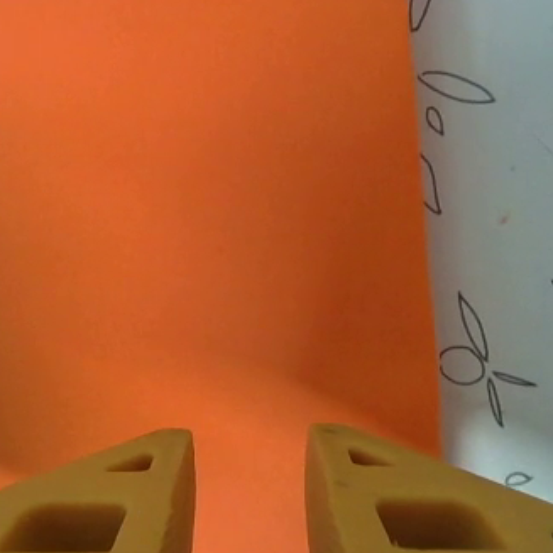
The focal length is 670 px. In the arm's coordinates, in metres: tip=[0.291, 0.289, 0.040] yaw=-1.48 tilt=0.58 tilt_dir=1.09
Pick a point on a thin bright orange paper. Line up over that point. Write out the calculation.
Thin bright orange paper: at (153, 4)
Spot straight below the gripper: (304, 410)
Error right in the picture: about -0.027 m
Error up in the picture: about 0.067 m
Picture right, in the arm's axes = (cos(yaw), sin(yaw)) = (cos(-1.48), sin(-1.48)) = (0.091, -0.996)
Picture up, in the arm's axes = (-sin(yaw), cos(yaw)) = (0.996, 0.091)
Move = error right * picture right + error up * picture up = -0.027 * (0.091, -0.996) + 0.067 * (0.996, 0.091) = (0.064, 0.033) m
Goal = tip + move = (0.291, 0.289) + (0.064, 0.033) = (0.355, 0.322) m
Length of the move = sqrt(0.064^2 + 0.033^2) = 0.072 m
Lined up to begin with (within 0.02 m)? 0.072 >= 0.02, so no
